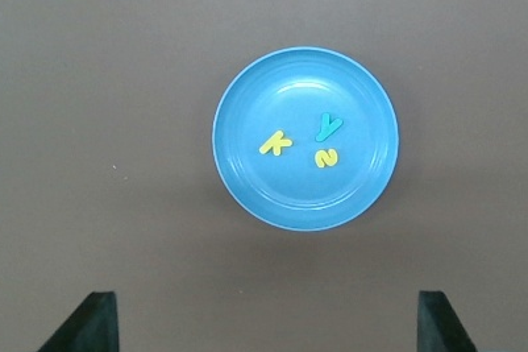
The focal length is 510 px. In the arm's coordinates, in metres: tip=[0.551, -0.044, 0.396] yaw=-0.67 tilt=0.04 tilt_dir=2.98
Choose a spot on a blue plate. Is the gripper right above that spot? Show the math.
Blue plate: pixel (304, 127)
Spot straight below the gripper: (306, 127)
Error right in the image ≈ -0.001 m
Error up in the image ≈ 0.000 m
Image right, in the arm's axes = (cos(yaw), sin(yaw)) = (cos(-0.67), sin(-0.67)) = (0.784, -0.621)
Image up, in the arm's axes = (-sin(yaw), cos(yaw)) = (0.621, 0.784)
Move = error right × image right + error up × image up = -0.001 × (0.784, -0.621) + 0.000 × (0.621, 0.784) = (-0.001, 0.001) m
New position = tip + move = (0.551, -0.044) + (-0.001, 0.001) = (0.550, -0.043) m
Distance to move = √((-0.001)² + 0.001²) = 0.001 m
Lined up (within 0.02 m)? 0.001 < 0.02, so yes
